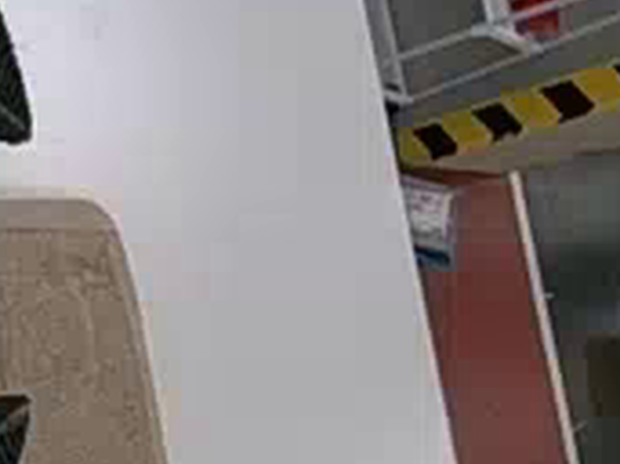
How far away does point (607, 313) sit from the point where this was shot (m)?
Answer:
3.611 m
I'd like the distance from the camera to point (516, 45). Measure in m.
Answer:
1.875 m
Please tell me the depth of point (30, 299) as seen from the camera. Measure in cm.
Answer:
27.7 cm
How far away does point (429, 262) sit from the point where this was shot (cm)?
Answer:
213.2 cm
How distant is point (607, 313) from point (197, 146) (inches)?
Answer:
140.2 in
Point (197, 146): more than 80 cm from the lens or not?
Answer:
no
